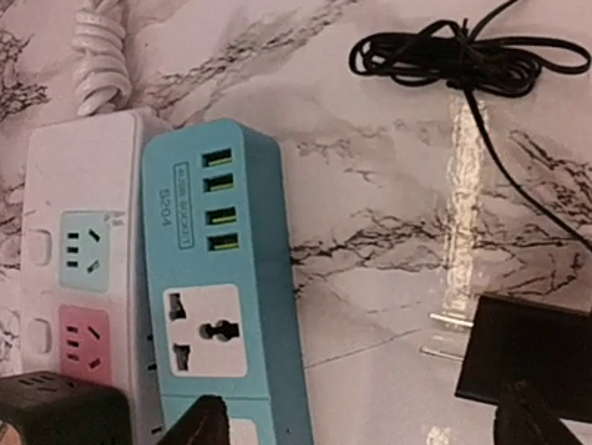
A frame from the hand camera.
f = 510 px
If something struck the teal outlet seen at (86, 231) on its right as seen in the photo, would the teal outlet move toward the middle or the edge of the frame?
the edge
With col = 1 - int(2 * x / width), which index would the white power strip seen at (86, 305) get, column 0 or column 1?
column 1
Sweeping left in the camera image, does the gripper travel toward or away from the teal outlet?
toward
